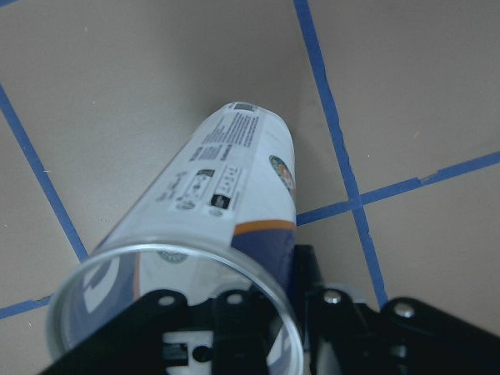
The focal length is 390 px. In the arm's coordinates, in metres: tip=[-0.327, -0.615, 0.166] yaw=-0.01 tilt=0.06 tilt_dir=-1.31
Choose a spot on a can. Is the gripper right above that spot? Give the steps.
Can: pixel (209, 231)
Where the gripper would land: (289, 268)
Gap right in the image ≈ -0.029 m
Gap up in the image ≈ 0.023 m
Image right, in the arm's axes = (cos(yaw), sin(yaw)) = (cos(-0.01), sin(-0.01)) = (1.000, -0.010)
Image up, in the arm's axes = (-sin(yaw), cos(yaw)) = (0.010, 1.000)
Move = gap right × image right + gap up × image up = -0.029 × (1.000, -0.010) + 0.023 × (0.010, 1.000) = (-0.029, 0.023) m
Target = tip + move = (-0.327, -0.615) + (-0.029, 0.023) = (-0.356, -0.592) m
Length of the move = √((-0.029)² + 0.023²) = 0.037 m
Lined up (within 0.02 m)? 0.037 ≥ 0.02, so no
